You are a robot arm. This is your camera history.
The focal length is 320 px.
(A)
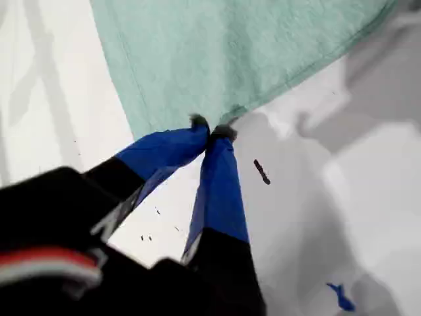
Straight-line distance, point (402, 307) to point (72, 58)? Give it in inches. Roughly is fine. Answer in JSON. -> {"estimate_in": 12}
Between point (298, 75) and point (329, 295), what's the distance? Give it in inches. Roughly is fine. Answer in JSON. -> {"estimate_in": 5}
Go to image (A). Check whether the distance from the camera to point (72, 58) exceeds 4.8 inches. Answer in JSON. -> {"estimate": true}
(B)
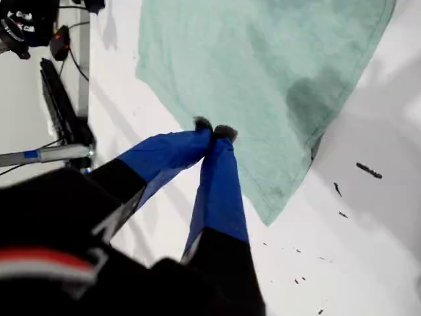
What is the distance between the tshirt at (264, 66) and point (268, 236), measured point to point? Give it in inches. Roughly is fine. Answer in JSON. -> {"estimate_in": 6}
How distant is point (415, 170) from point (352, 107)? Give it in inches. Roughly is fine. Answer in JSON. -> {"estimate_in": 2}
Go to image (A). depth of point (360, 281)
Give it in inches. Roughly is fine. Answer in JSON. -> {"estimate_in": 6}
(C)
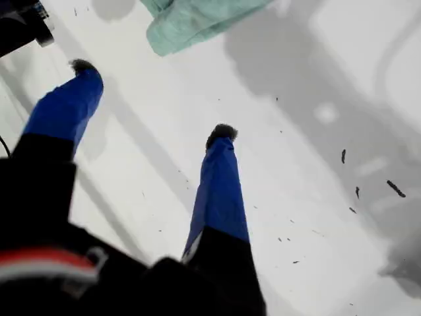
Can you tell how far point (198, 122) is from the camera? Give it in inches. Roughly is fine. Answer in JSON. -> {"estimate_in": 12}
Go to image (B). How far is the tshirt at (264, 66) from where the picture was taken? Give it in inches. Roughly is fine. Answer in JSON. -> {"estimate_in": 10}
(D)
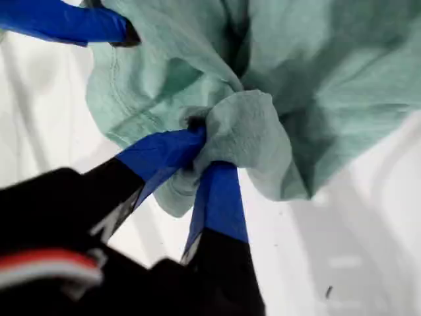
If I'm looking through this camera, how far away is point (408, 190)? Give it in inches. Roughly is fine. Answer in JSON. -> {"estimate_in": 9}
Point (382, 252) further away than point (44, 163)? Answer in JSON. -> {"estimate": false}
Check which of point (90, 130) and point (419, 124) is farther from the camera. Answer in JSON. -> {"estimate": "point (90, 130)"}
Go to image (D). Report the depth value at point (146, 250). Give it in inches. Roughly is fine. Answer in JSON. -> {"estimate_in": 15}
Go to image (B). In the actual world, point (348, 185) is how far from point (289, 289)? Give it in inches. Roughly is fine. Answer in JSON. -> {"estimate_in": 4}
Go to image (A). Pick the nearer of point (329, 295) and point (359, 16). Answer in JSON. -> {"estimate": "point (359, 16)"}
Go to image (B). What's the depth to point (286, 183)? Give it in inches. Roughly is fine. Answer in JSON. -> {"estimate_in": 10}
